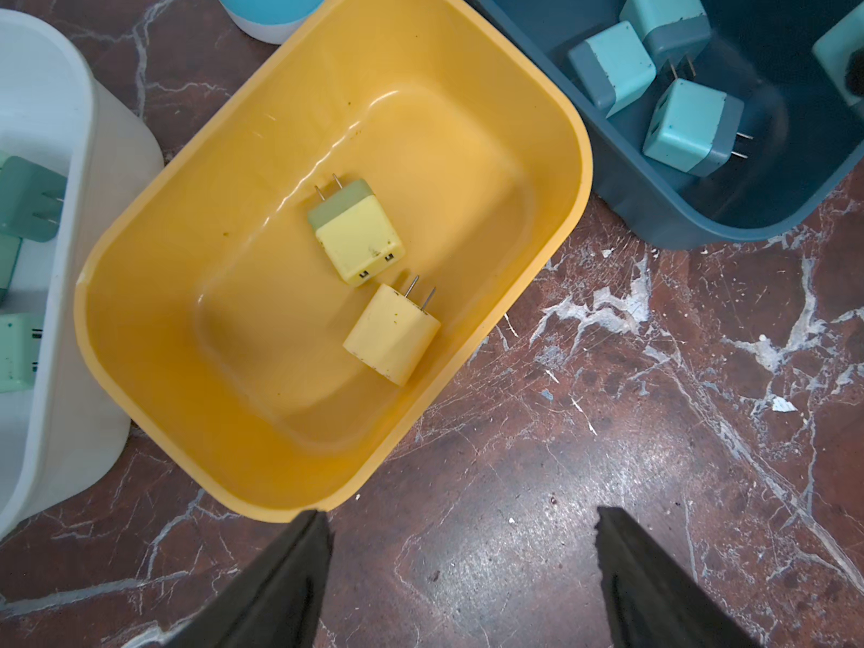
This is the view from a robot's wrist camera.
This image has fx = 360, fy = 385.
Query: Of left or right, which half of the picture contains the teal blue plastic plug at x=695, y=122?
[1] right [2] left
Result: 1
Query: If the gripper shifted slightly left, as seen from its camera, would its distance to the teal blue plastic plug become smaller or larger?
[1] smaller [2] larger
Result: 2
